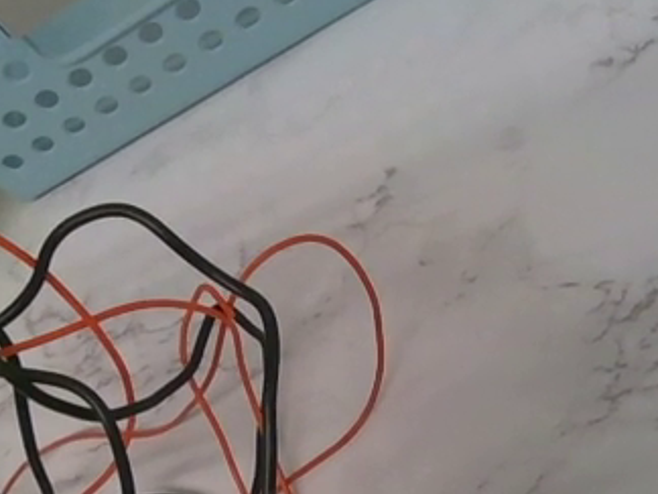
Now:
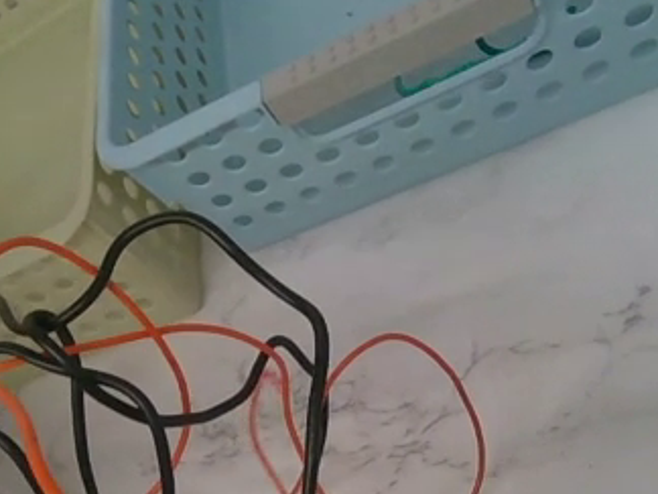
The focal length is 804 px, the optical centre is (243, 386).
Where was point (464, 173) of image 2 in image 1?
[227, 94]
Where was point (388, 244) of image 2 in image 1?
[161, 171]
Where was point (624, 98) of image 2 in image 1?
[363, 1]
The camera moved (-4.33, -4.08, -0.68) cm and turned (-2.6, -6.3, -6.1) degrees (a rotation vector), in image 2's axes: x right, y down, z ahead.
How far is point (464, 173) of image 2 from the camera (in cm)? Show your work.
Same point in image 1: (227, 94)
Lens distortion: small
Corrected for the turn = (227, 94) rotated by (2.6, 6.3, 6.1) degrees = (350, 55)
Parallax in y = 55 - 173 = -118 px
Pixels from centre = 55 - 386 = -331 px
Depth = (focal length * move down - pixels from centre * move ahead) / parallax = (804 * (-4.08) - (-331) * (-0.68)) / (-118) = (-3280.32 - 225.08) / (-118) = -3505.4 / (-118) = 29.7 cm
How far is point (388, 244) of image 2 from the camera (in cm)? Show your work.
Same point in image 1: (161, 171)
Lens distortion: small
Corrected for the turn = (161, 171) rotated by (2.6, 6.3, 6.1) degrees = (274, 129)
Parallax in y = 129 - 244 = -115 px
Pixels from centre = 129 - 386 = -257 px
Depth = (focal length * move down - pixels from centre * move ahead) / parallax = (804 * (-4.08) - (-257) * (-0.68)) / (-115) = (-3280.32 - 174.76) / (-115) = -3455.08 / (-115) = 30.0 cm
